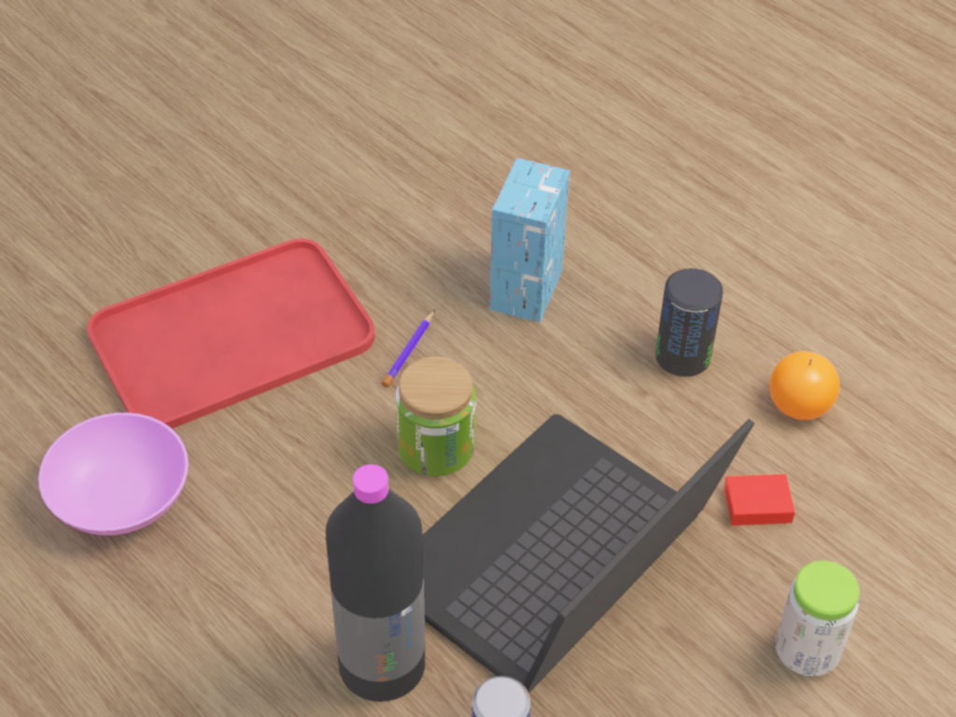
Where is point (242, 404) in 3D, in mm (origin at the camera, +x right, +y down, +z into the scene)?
(-271, 53, 1863)

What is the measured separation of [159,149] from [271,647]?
0.78 m

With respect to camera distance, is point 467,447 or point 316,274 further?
point 316,274

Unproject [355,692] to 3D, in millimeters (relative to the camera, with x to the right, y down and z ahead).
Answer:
(-122, 332, 1616)

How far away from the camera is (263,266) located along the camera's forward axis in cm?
200.5

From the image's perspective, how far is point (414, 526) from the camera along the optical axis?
145.8 centimetres

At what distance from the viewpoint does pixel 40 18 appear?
7.643 ft

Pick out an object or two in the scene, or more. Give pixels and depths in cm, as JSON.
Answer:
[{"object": "laptop", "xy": [553, 546], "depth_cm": 172.4}, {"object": "box", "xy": [527, 239], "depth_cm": 185.5}]

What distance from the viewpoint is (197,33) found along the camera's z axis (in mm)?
2312

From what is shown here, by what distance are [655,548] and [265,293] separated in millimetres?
609

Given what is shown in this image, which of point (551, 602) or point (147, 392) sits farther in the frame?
point (147, 392)

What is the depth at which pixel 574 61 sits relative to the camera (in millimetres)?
2281

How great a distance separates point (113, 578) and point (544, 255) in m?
0.60

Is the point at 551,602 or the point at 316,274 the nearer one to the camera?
the point at 551,602

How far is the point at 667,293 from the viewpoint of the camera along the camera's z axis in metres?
1.82

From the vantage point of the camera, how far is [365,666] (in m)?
1.56

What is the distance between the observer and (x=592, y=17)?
2.35 m

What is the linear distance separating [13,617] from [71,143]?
736mm
